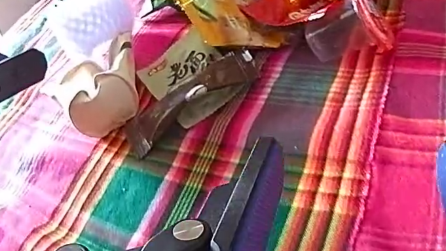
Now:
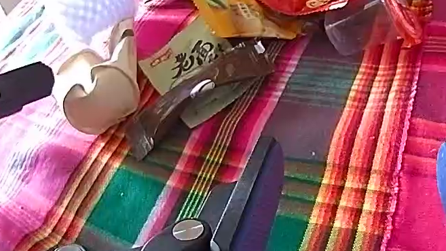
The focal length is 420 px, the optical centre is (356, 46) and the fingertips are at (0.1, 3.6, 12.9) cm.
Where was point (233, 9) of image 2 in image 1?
[222, 21]
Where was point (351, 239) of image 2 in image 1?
[328, 220]
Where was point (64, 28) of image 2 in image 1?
[66, 41]
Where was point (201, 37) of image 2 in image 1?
[194, 48]
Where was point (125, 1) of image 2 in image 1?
[123, 15]
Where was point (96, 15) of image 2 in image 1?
[96, 29]
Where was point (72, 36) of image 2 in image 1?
[74, 48]
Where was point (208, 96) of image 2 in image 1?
[201, 100]
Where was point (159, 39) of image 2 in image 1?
[155, 50]
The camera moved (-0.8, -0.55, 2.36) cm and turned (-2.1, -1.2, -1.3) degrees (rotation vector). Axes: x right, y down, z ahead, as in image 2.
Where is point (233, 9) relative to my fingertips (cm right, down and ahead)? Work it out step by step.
In image 1: (222, 21)
Lens distortion: small
Without the rotation = (222, 21) rotated by (2.1, 1.2, 1.3) degrees = (232, 3)
Parallax in y = 3 - 9 = -6 px, too small to triangulate
Estimated depth ≈ 21.6 cm
Right of the camera ≈ -6.6 cm
Down from the camera ≈ -1.9 cm
From the fingertips = (right, down, depth) - fingertips = (-6.6, -1.9, 21.6) - (0.1, 3.6, 12.9) = (-6.7, -5.5, 8.7) cm
Between the fingers? no
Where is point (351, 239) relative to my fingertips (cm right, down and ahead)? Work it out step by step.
In image 1: (328, 220)
Lens distortion: large, but it has little effect on this depth
Without the rotation = (328, 220) rotated by (2.1, 1.2, 1.3) degrees = (333, 201)
Parallax in y = 201 - 239 = -38 px
Pixels from centre = 201 - 46 = 155 px
Depth = (focal length · move down - pixels from centre · move ahead) / parallax = (420 · (-0.55) - 155 · 2.36) / (-38) = (-231 - 365.8) / (-38) = -596.8 / (-38) = 15.7 cm
Right of the camera ≈ -0.2 cm
Down from the camera ≈ 7.8 cm
From the fingertips = (right, down, depth) - fingertips = (-0.2, 7.8, 15.7) - (0.1, 3.6, 12.9) = (-0.3, 4.2, 2.8) cm
Between the fingers? no
